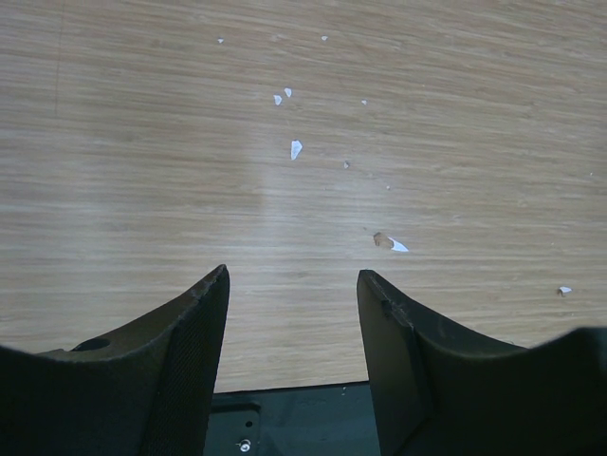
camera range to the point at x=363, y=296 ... 13.8cm
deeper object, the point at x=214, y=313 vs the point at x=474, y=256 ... the point at x=474, y=256
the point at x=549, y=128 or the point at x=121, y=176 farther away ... the point at x=549, y=128
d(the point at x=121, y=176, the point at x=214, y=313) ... 20.5cm
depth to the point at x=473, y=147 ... 34.9cm
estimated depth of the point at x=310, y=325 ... 34.8cm
